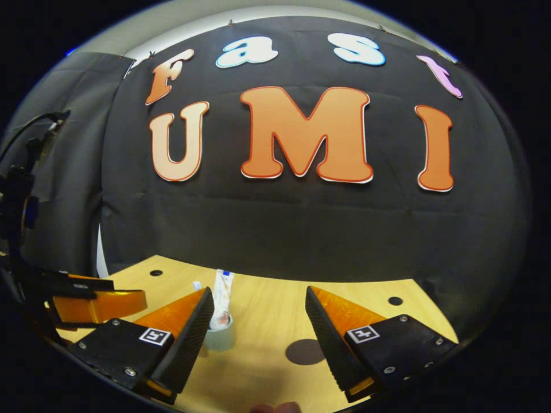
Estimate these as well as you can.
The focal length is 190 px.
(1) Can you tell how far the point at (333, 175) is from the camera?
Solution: 18.5 in
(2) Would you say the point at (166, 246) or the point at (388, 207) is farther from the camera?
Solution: The point at (166, 246)
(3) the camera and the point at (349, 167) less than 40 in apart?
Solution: Yes
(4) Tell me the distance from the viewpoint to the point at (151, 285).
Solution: 15.7 in
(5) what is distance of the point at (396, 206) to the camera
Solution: 17.8 in
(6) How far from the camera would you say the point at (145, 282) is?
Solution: 15.9 in
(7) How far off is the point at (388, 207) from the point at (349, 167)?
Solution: 6.8 in
